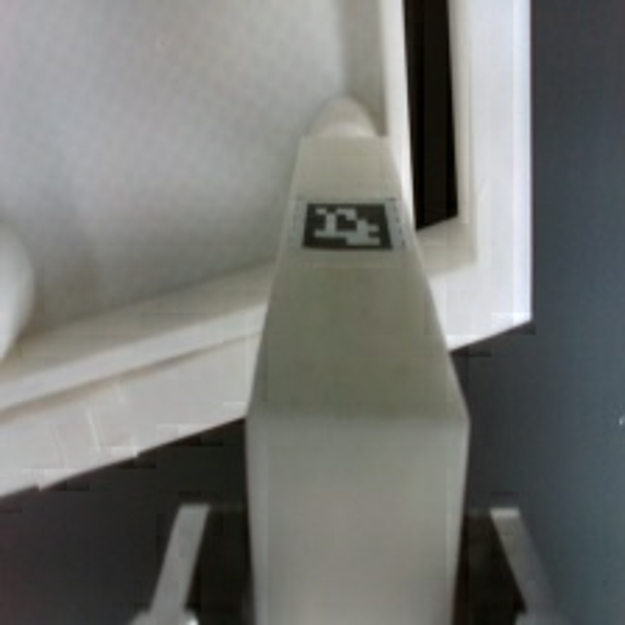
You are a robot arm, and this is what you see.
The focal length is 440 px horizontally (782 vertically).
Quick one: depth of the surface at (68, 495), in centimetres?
That's 24.8 centimetres.
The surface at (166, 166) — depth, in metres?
0.196 metres.
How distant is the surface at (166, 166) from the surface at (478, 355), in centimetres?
My estimate is 15.7 centimetres.
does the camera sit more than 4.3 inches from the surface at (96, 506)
yes
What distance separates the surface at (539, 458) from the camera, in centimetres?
Roughly 23.3 centimetres.
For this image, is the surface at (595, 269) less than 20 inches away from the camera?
yes
